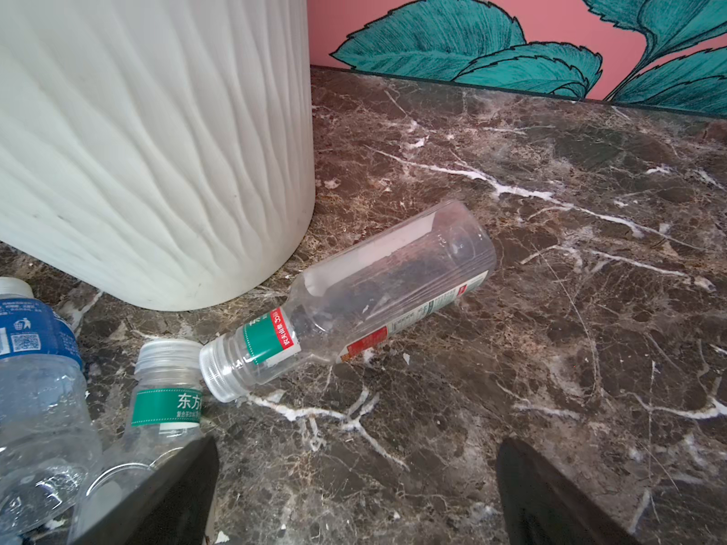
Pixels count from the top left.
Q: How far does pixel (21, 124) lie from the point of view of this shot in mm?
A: Pixel (21, 124) sits about 94 millimeters away.
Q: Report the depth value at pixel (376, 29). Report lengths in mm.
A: Estimated at 384 millimeters.
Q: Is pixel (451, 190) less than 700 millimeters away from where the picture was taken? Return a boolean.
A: True
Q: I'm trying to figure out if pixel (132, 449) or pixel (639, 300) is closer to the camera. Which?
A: Pixel (132, 449) is closest.
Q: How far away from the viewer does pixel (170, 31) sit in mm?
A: Looks like 100 millimeters.
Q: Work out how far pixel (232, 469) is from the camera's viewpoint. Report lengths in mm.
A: Its depth is about 201 millimeters.
